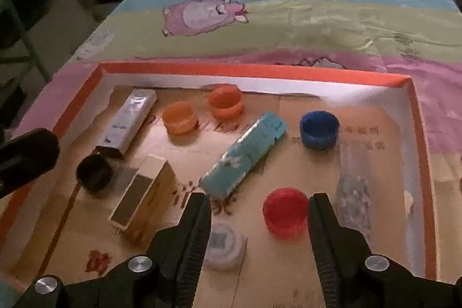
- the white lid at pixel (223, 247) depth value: 18 centimetres
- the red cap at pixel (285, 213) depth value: 20 centimetres
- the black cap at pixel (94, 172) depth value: 23 centimetres
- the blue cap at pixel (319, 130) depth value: 24 centimetres
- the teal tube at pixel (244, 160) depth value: 23 centimetres
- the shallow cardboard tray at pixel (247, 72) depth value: 28 centimetres
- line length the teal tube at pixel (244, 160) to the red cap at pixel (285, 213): 5 centimetres
